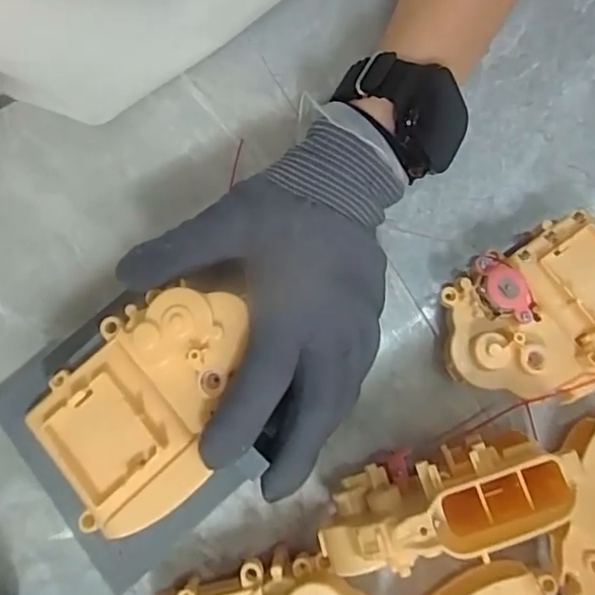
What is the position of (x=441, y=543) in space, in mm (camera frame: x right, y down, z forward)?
(52, 84, 231)

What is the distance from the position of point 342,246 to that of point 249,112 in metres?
0.11

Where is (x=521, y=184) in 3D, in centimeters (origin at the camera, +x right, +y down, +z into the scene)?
(12.0, -6.2, 30.9)

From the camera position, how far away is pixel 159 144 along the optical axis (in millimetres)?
320

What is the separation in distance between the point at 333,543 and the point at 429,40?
0.23 m

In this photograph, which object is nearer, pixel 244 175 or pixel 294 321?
pixel 294 321

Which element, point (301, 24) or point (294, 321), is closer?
point (294, 321)

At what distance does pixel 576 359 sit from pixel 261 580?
16.7 cm

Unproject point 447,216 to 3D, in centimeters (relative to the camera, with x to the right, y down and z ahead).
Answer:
(8.0, -4.5, 30.9)

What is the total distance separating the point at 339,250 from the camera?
0.861ft

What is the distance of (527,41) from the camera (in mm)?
311

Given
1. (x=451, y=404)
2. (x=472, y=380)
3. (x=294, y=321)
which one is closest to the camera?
(x=294, y=321)

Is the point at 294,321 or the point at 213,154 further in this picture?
the point at 213,154

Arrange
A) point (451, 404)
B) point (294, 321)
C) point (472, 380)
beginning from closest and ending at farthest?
point (294, 321), point (472, 380), point (451, 404)

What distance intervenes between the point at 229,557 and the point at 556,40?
1.045 feet

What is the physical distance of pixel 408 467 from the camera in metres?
0.28

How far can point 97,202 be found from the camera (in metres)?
0.32

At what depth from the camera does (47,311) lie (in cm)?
31.7

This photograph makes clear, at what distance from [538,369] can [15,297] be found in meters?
0.26

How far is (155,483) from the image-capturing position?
251 mm

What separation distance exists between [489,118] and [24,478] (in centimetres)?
30.0

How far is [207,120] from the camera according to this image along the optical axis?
320mm

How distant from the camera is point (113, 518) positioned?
0.835 feet
